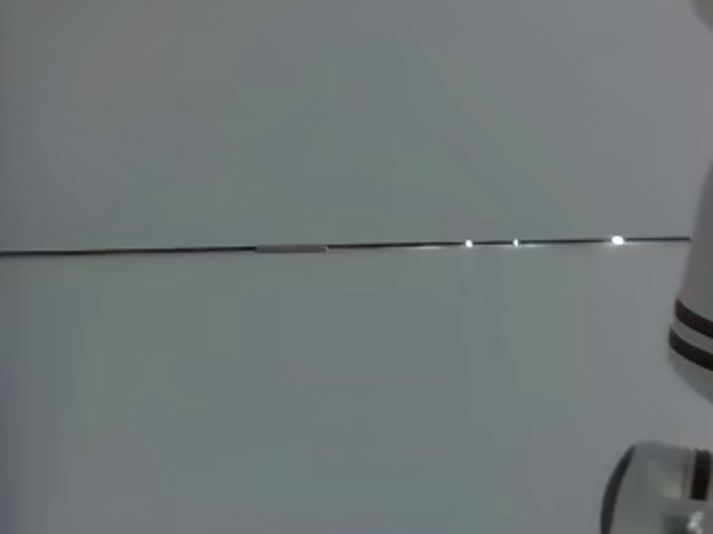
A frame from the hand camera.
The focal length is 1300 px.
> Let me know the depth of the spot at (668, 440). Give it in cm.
85.4 centimetres
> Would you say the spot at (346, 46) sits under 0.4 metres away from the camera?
Nope
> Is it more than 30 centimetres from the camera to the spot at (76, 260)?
Yep
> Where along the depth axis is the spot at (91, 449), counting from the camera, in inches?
31.9 inches
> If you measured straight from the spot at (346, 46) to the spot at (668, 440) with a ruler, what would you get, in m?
0.332 metres
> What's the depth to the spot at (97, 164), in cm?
77.0 centimetres
